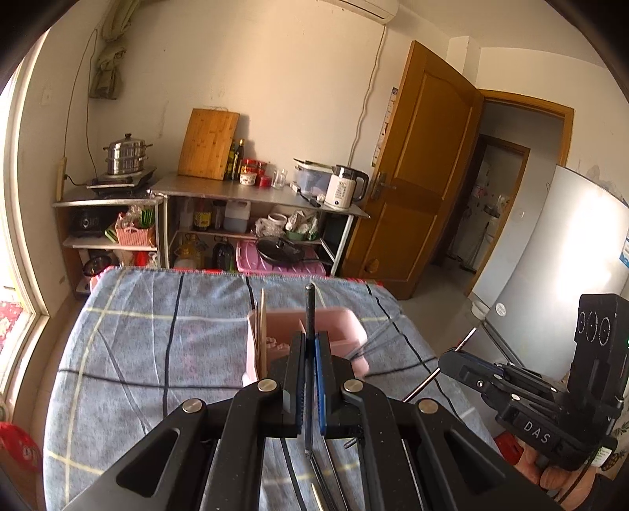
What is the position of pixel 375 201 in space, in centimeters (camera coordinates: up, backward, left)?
(46.4, -142.7, -40.0)

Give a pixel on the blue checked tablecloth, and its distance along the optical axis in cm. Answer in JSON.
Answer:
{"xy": [157, 346], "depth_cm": 34.0}

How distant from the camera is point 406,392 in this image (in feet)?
1.284

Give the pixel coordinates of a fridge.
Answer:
(550, 275)

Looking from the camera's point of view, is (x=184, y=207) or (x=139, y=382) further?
(x=184, y=207)

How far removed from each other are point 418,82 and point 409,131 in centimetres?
35.8

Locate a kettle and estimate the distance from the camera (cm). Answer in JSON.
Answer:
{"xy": [346, 191], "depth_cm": 123.4}

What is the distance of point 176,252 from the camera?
1.321 metres

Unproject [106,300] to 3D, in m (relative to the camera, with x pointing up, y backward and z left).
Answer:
(-0.054, -0.371, 0.431)

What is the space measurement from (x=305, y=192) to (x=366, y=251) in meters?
0.587

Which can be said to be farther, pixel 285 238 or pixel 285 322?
pixel 285 238

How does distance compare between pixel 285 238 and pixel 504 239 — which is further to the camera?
pixel 504 239

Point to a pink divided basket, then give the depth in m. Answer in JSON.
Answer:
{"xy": [348, 328], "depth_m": 0.340}

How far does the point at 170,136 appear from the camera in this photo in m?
1.145

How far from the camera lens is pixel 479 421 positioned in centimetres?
33.7

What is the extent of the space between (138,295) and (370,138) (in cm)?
171.8

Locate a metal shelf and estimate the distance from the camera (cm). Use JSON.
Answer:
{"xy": [256, 193], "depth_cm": 123.4}

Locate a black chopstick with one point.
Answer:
[309, 303]

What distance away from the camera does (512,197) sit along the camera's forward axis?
192.9 centimetres

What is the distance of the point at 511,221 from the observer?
1961 millimetres

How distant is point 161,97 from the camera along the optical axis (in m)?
0.968

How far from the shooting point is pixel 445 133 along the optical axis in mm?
1250

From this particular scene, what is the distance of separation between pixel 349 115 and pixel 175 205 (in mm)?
1280
